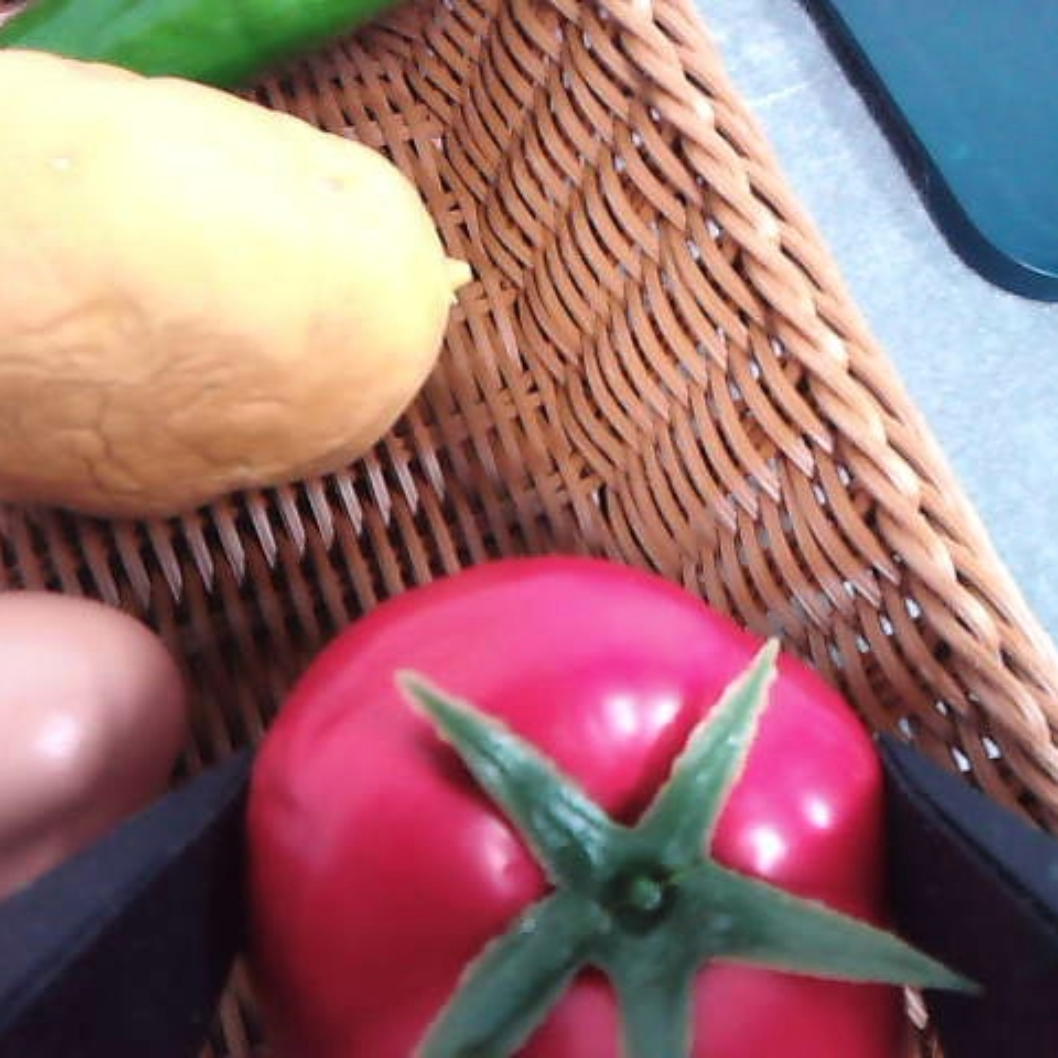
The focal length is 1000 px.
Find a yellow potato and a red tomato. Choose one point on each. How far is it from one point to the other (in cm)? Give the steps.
Yellow potato: pixel (117, 289), depth ≈ 13.0 cm
Red tomato: pixel (578, 838), depth ≈ 8.6 cm
Gap across the image ≈ 8.2 cm
Depth gap = 13.0 - 8.6 = 4.4 cm
Total distance = sqrt(gap across the image^2 + depth gap^2) = sqrt(8.2^2 + 4.4^2) = 9.3 cm
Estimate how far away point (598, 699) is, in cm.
9.5
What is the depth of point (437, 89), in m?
0.210
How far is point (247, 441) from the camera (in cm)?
14.3
